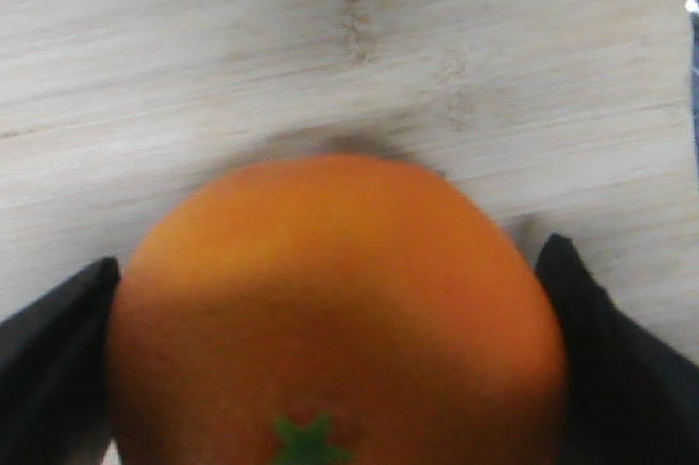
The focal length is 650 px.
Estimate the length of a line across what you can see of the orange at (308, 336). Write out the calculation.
Real size ≈ 6.6 cm
Opposite edges: (109, 336), (562, 336)
Size in pixels = 562 - 109 = 453 px
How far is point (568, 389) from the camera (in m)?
0.096
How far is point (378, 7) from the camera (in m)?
0.142
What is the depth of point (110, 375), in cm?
9.3
